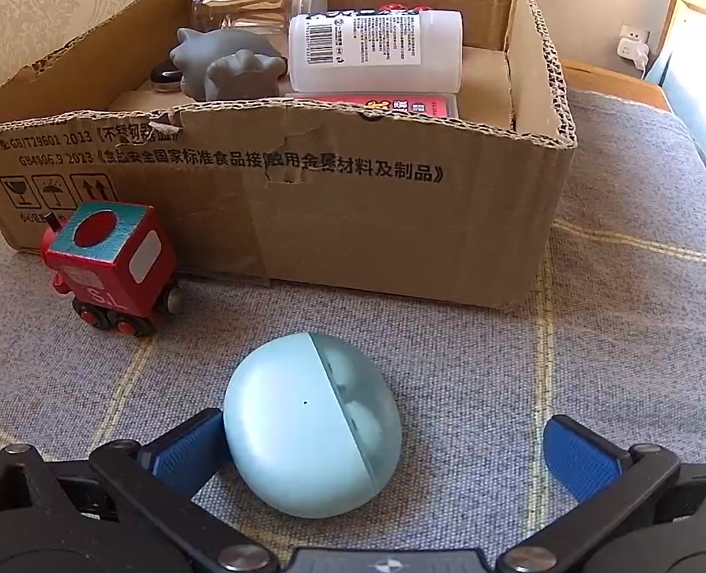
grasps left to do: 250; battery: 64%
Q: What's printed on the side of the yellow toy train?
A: The toy train is red; it reads "S.1".
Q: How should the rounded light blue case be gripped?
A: Gently, around its sides, since it's smooth.
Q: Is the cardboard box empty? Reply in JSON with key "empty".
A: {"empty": false}
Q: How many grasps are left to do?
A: There are 250 grasps left to do.
Q: Tell me how far into the scene the pale blue earbud case at pixel [310, 426] sits, measured from the camera.
A: About 128 mm
Q: Which is the closer of the two, the white labelled bottle at pixel [376, 49] or the point at pixel [633, 326]?
A: The point at pixel [633, 326]
